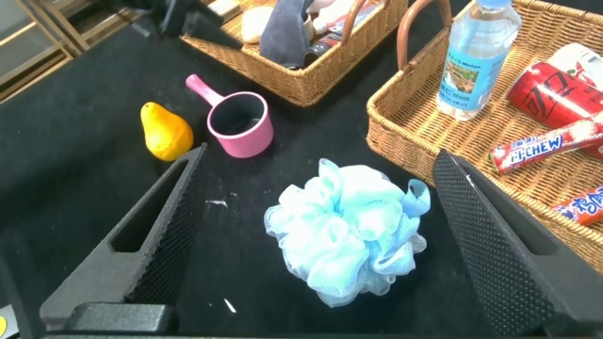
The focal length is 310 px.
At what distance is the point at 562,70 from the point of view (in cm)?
38.0

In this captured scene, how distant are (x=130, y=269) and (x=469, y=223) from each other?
0.331 feet

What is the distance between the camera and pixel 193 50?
2.085 feet

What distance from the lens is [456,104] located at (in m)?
0.40

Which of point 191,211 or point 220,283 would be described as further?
point 220,283

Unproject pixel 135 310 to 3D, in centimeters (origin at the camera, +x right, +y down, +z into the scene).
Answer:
(-3.5, 3.0, 6.5)

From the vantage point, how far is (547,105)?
0.36 m

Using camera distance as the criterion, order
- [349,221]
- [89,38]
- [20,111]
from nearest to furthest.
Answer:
[349,221]
[20,111]
[89,38]

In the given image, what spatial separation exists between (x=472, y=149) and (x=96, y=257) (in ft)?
1.38

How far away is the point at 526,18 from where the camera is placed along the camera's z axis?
0.45 m

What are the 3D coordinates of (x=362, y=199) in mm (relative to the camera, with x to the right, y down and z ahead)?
(58, 24, 281)

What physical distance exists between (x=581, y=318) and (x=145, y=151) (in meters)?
0.54

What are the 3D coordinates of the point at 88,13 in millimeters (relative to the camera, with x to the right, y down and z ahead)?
(-1485, -1117, 2127)

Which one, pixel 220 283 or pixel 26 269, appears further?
pixel 26 269

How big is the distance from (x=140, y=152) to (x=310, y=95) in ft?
0.95

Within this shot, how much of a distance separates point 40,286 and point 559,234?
605mm

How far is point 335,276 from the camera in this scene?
26.0 cm

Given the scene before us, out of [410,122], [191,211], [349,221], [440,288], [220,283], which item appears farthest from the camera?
[410,122]

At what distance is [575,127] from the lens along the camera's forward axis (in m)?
0.32

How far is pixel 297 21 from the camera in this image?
0.51 meters

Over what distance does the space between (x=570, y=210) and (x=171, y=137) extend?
48.5 cm

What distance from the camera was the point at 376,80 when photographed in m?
0.49

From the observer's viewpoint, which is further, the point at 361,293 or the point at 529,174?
the point at 529,174
